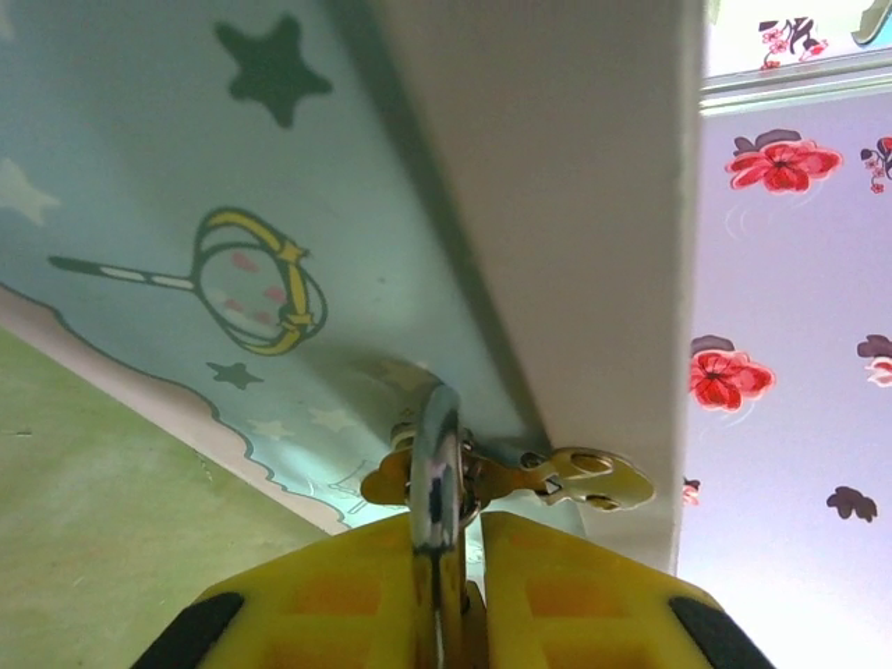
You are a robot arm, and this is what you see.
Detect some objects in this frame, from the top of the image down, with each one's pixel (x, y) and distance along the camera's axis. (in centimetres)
- white cabinet door: [563, 135]; 4.5 cm
- gold metal latch: [604, 481]; 8.5 cm

